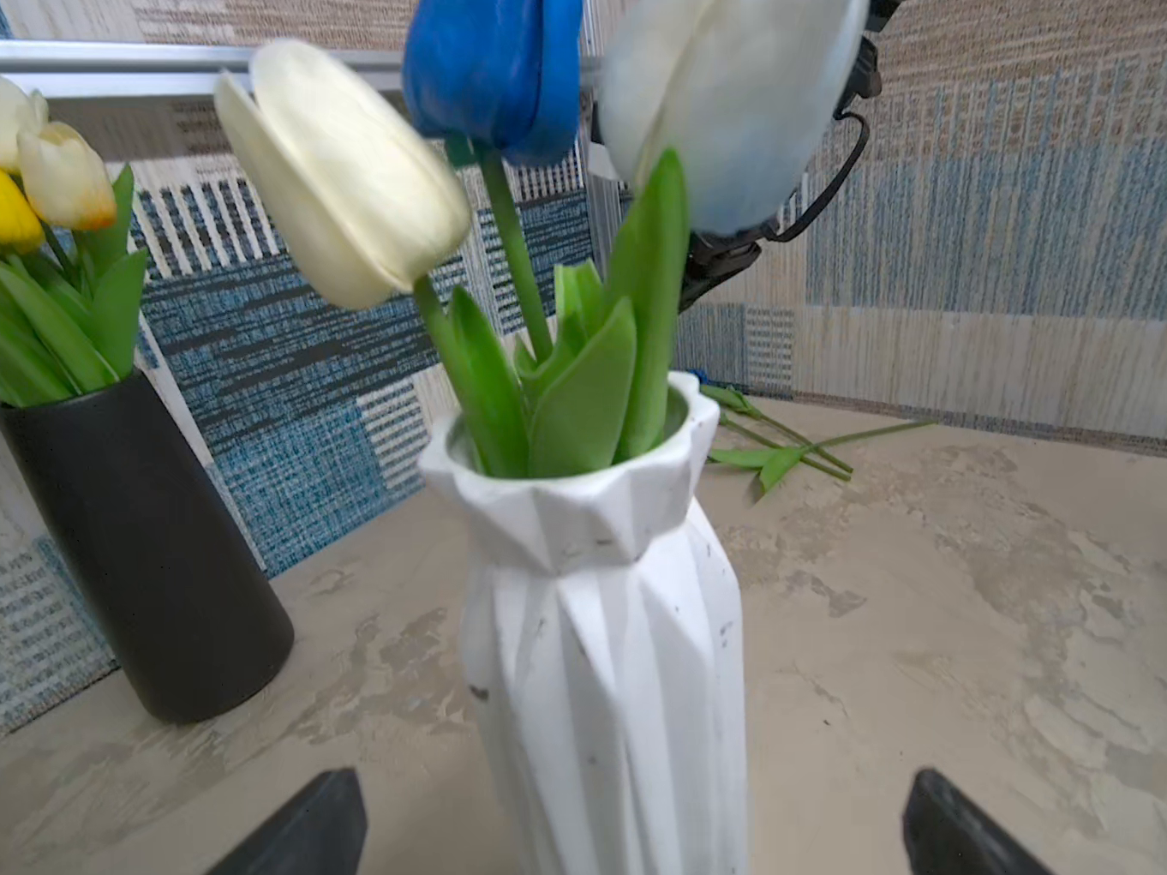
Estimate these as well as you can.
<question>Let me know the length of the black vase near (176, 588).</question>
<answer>Roughly 0.208 meters.</answer>
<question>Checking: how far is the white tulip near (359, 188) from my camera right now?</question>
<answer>Roughly 0.101 meters.</answer>
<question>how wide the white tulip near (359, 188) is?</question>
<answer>Roughly 0.029 meters.</answer>
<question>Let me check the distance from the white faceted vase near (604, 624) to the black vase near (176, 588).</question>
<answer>Roughly 0.369 meters.</answer>
